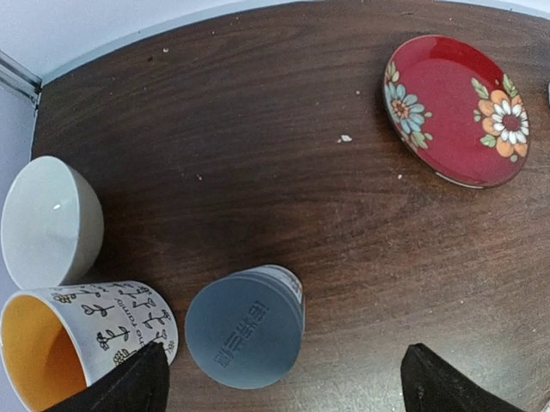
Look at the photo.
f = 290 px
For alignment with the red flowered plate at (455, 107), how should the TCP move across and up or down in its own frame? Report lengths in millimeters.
right 156 millimeters and up 85 millimeters
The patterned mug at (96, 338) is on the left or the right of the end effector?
left
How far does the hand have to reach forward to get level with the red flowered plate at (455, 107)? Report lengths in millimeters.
182 millimeters
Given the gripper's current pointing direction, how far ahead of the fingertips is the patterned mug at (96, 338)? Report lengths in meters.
0.020 meters
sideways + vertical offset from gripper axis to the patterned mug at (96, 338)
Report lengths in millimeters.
left 100 millimeters and down 23 millimeters
